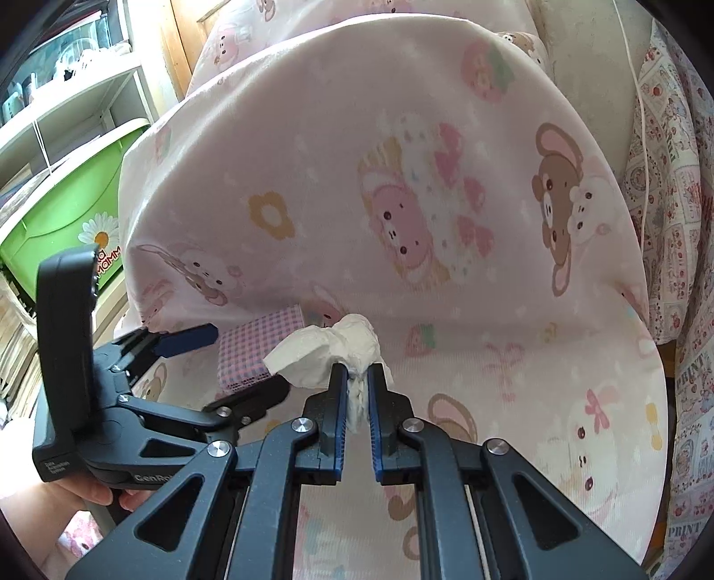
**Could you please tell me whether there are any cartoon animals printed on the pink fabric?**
Yes, there are cartoon animals printed on the pink fabric.

**What's the distance from my viewpoint to the spot at pixel (297, 442)? Spell it out.**
seven centimetres

**How far away from the viewer does the crumpled tissue seen at (333, 357) sit? Spell it out.**
twelve centimetres

**The spot at pixel (483, 410) is how far from the camera? Spell it out.**
fourteen centimetres

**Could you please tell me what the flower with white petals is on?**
The green container

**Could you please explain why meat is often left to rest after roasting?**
Resting helps the meat keep more of its juices when it is cut.

**The spot at pixel (557, 207) closer than 9 centimetres to the lens? True or false?**
false

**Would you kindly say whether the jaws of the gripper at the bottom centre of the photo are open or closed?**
The gripper is slightly open, with a narrow gap between its jaws.

